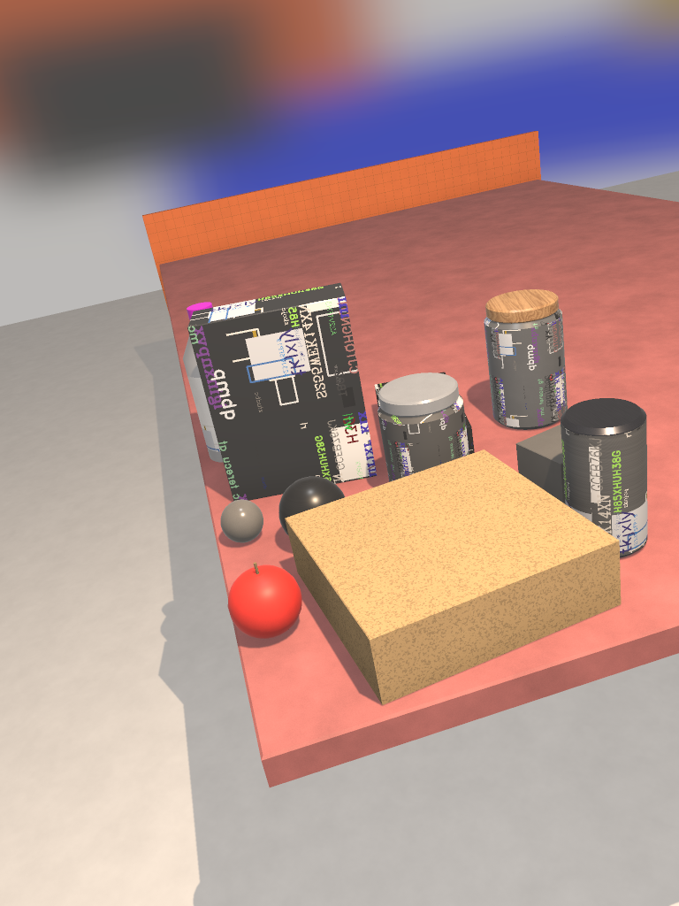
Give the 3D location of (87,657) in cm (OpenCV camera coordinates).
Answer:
(-55.0, 44.7, 172.5)

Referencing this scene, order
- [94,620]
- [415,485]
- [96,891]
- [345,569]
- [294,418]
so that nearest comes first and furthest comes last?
[345,569]
[415,485]
[294,418]
[96,891]
[94,620]

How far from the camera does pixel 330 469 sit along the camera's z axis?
33.92 inches

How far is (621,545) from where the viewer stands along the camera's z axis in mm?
651

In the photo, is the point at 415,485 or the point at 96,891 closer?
the point at 415,485

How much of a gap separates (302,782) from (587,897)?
1.550 feet

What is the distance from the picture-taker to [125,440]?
2.839 metres

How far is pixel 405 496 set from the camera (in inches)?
27.38

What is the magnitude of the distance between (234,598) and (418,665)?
160 mm

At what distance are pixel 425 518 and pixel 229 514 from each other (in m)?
0.213

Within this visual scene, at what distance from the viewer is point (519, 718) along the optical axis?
1357 millimetres

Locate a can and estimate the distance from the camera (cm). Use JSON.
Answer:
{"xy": [607, 467], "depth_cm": 62.1}

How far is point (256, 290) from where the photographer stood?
1772 millimetres

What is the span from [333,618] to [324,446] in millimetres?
262

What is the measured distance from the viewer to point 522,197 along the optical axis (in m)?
2.223

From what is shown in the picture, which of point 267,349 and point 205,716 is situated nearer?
point 267,349

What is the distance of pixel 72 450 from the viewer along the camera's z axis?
9.307 feet

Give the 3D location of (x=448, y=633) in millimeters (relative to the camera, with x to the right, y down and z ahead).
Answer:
(77, 127, 555)
